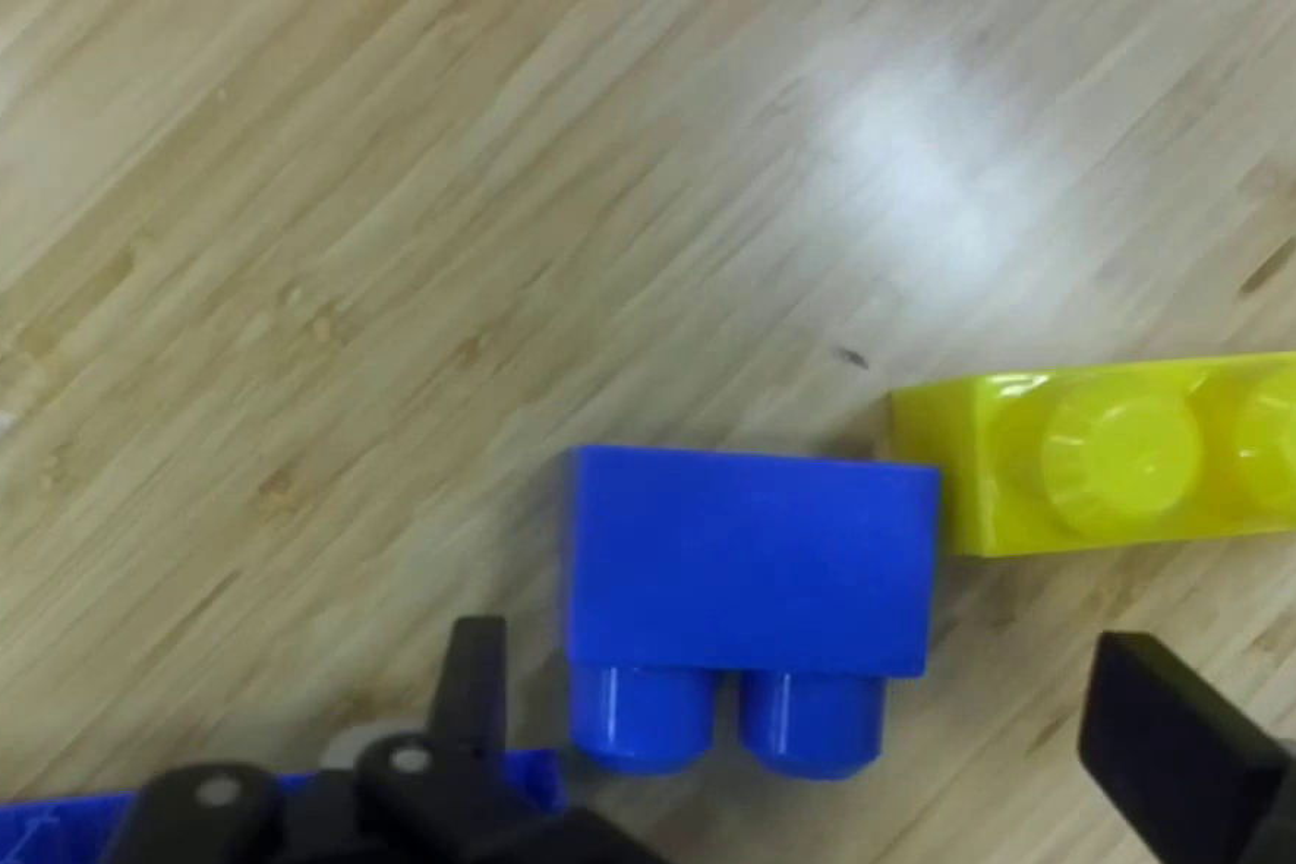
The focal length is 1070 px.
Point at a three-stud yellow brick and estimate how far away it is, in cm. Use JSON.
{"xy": [1245, 444], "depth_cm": 16.8}
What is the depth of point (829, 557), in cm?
18.5
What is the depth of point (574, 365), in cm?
21.0
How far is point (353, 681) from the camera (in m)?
0.208
